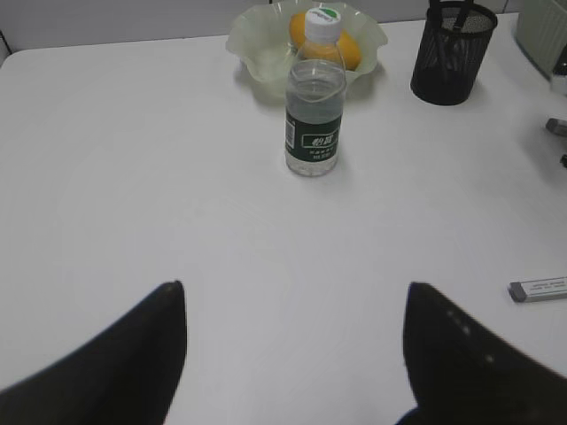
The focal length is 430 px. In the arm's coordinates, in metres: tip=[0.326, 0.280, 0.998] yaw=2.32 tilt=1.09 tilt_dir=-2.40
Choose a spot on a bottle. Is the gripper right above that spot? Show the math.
Bottle: at (315, 88)
Going straight down, the gripper lands: below the image
Error right in the image ≈ 0.026 m
Error up in the image ≈ 0.289 m
Image right, in the arm's axes = (cos(yaw), sin(yaw)) = (cos(2.32), sin(2.32)) = (-0.681, 0.732)
Image up, in the arm's axes = (-sin(yaw), cos(yaw)) = (-0.732, -0.681)
Move = error right × image right + error up × image up = 0.026 × (-0.681, 0.732) + 0.289 × (-0.732, -0.681) = (-0.229, -0.178) m
Goal = tip + move = (0.326, 0.280) + (-0.229, -0.178) = (0.097, 0.102) m
Distance to move = √((-0.229)² + (-0.178)²) = 0.290 m
Lined up (within 0.02 m)? 0.290 ≥ 0.02, so no
